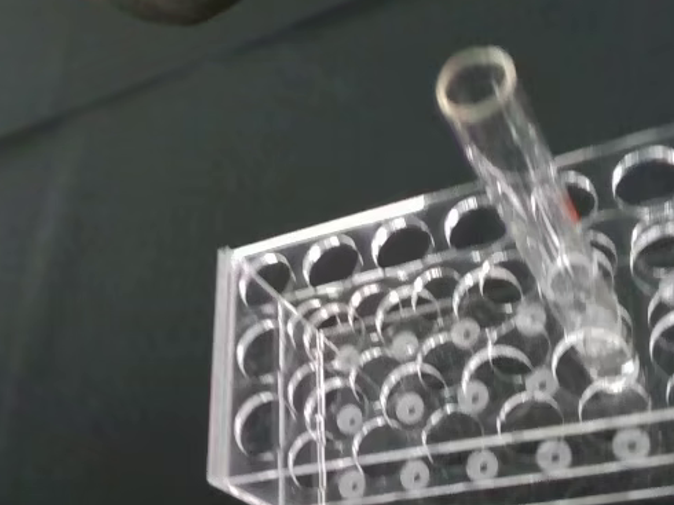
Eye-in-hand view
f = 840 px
> Range to the point at (x=48, y=467)?
37.5 cm from the camera.
> What is the distance between the camera and the point at (x=339, y=108)?
It's roughly 40.1 cm from the lens.
> Is the point at (x=85, y=402) farther from the camera than the point at (x=24, y=218), or is it the other way around?
I think the point at (x=24, y=218).
> How far does the camera sit from the point at (x=237, y=65)?
44.8 cm from the camera.
> How far away does the point at (x=80, y=59) sit from the point where this was shot?
Looks like 51.6 cm.
